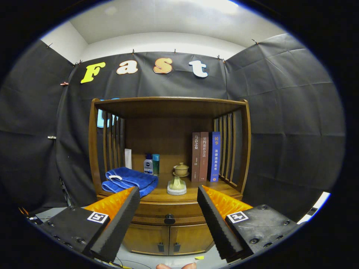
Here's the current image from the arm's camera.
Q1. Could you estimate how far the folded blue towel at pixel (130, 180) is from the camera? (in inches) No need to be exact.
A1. 15 in

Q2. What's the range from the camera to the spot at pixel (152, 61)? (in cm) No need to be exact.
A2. 116 cm

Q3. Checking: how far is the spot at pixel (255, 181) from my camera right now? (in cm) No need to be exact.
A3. 81 cm

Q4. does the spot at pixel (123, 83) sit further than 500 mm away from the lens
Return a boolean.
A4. true

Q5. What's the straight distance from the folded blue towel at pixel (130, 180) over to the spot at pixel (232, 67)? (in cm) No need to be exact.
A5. 165 cm

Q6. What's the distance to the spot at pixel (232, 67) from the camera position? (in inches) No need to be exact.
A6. 47 in

